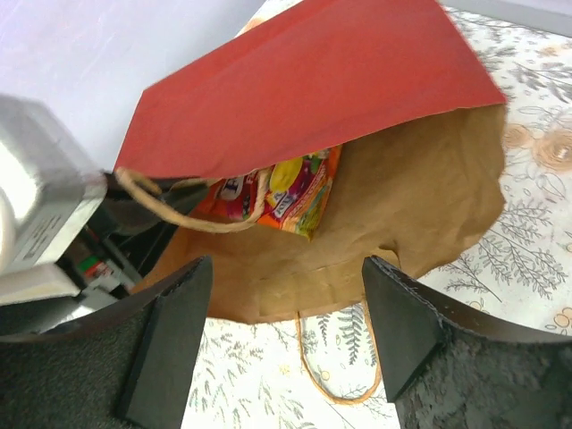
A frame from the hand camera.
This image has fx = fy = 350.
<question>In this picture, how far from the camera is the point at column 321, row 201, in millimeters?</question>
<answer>around 375 millimeters</answer>
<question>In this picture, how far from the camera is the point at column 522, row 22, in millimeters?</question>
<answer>around 364 millimeters</answer>
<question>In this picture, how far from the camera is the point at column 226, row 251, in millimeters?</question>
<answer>around 415 millimeters</answer>
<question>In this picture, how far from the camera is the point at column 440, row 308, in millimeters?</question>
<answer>around 87 millimeters</answer>
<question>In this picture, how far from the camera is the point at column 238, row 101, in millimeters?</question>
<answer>around 306 millimeters</answer>
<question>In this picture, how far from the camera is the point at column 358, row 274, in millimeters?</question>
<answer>around 337 millimeters</answer>
